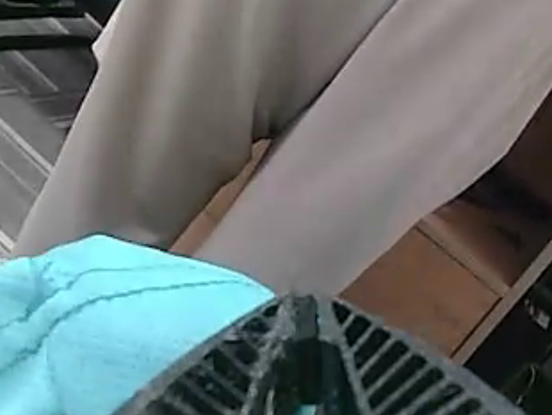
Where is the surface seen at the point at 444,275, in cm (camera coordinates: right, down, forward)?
(15.8, 6.4, 75.2)

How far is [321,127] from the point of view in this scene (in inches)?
23.06

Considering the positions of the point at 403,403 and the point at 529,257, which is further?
the point at 529,257

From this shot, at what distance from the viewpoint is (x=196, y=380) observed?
108 millimetres

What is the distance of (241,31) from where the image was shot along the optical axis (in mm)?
567

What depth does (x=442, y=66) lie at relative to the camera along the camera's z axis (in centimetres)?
53.4

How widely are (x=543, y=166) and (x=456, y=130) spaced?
0.193 meters

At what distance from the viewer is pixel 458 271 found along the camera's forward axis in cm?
74.2

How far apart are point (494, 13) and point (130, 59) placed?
0.275m

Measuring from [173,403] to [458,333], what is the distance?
2.274 feet

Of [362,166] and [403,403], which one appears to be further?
[362,166]

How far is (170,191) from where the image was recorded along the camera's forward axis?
2.199ft

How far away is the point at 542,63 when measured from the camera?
545 millimetres

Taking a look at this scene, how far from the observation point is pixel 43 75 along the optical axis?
1247 millimetres

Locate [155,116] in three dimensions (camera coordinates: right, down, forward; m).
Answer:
(-0.091, -0.070, 0.631)

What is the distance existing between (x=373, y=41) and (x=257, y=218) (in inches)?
6.79

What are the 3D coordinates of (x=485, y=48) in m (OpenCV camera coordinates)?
(0.139, -0.106, 0.525)

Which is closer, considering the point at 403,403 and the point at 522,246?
the point at 403,403

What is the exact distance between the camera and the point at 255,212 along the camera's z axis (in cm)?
63.6

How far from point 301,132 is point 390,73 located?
8.8 centimetres

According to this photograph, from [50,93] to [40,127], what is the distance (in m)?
0.087
